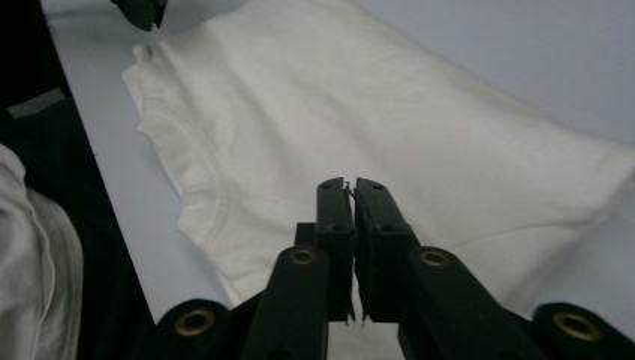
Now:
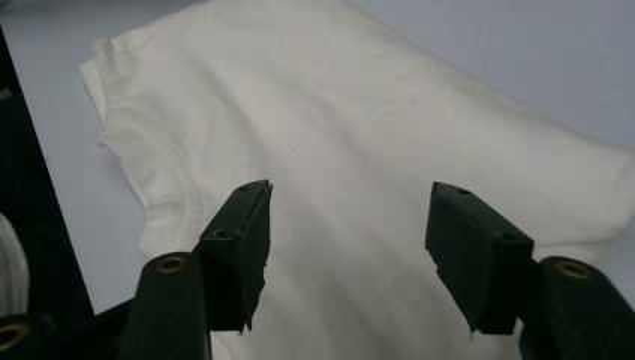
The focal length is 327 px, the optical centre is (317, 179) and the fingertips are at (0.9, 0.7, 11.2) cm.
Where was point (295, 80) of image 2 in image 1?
[311, 81]
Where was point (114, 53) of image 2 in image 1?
[152, 58]
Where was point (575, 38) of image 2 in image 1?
[575, 35]
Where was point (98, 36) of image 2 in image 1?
[137, 44]
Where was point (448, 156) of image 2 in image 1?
[447, 149]
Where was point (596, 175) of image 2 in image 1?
[579, 164]
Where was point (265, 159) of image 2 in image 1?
[285, 153]
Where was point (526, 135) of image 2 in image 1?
[518, 129]
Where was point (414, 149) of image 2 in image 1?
[417, 142]
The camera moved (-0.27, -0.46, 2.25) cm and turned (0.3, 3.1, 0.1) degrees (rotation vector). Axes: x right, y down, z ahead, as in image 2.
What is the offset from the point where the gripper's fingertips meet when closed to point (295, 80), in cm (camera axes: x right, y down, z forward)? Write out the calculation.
In image 1: (311, 81)
Lens distortion: small
With the camera's turn undone = (311, 81) rotated by (-0.3, -3.1, -0.1) degrees = (293, 83)
Disparity in y = 83 - 80 = 3 px, too small to triangulate
Depth ~ 19.8 cm
Right of the camera = (x - centre x) * depth / focal length = (295 - 317) * 19.8 / 327 = -1.3 cm
Down from the camera = (y - centre y) * depth / focal length = (80 - 179) * 19.8 / 327 = -6.0 cm
From the fingertips = (right, down, depth) - fingertips = (-1.3, -6.0, 19.8) - (0.9, 0.7, 11.2) = (-2.2, -6.7, 8.6) cm
Would the fingertips close on that exact spot? no
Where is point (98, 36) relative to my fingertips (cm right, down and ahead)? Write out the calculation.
In image 1: (137, 44)
Lens distortion: small
With the camera's turn undone = (137, 44) rotated by (-0.3, -3.1, -0.1) degrees = (113, 42)
Disparity in x = 113 - 98 = 15 px
Pixels from centre = 113 - 317 = -204 px
Depth = (focal length * move right - pixels from centre * move ahead) / disparity = (327 * (-0.27) - (-204) * 2.25) / 15 = (-88.29 - (-459)) / 15 = 370.71 / 15 = 24.7 cm
Right of the camera ~ -16.7 cm
Down from the camera ~ -10.9 cm
From the fingertips = (right, down, depth) - fingertips = (-16.7, -10.9, 24.7) - (0.9, 0.7, 11.2) = (-17.6, -11.6, 13.5) cm
Would the fingertips close on that exact spot? no
